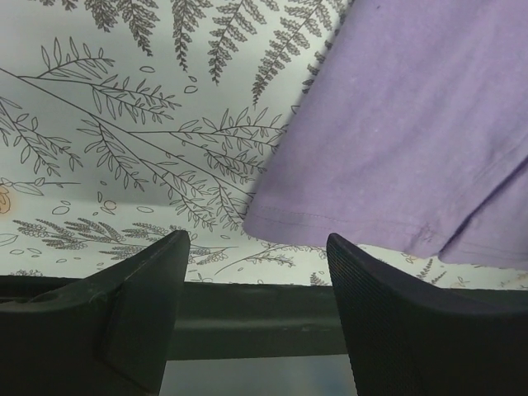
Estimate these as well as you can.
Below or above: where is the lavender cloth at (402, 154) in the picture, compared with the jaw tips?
The lavender cloth at (402, 154) appears above the jaw tips in the picture.
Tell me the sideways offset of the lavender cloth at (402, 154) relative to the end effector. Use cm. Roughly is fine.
For the lavender cloth at (402, 154): 7 cm to the right.
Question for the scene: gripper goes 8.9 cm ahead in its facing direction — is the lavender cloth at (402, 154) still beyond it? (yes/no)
no
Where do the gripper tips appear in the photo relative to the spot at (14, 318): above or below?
In the photo, the gripper tips are above the spot at (14, 318).
